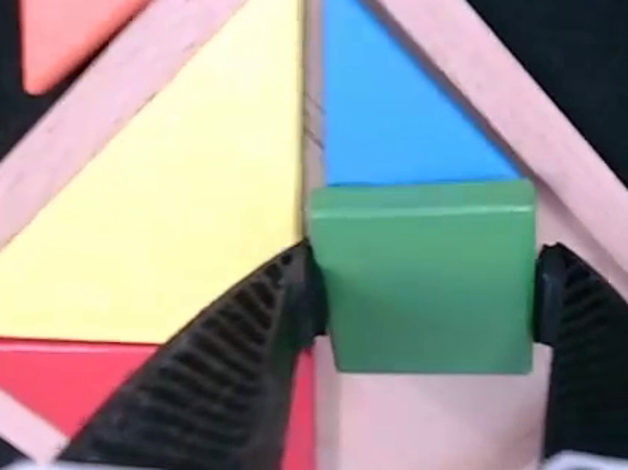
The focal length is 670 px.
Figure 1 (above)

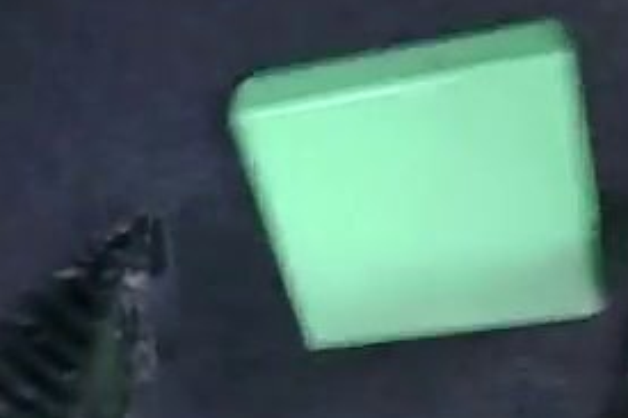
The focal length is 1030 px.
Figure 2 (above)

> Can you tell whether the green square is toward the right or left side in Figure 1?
Right.
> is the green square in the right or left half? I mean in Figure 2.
Right.
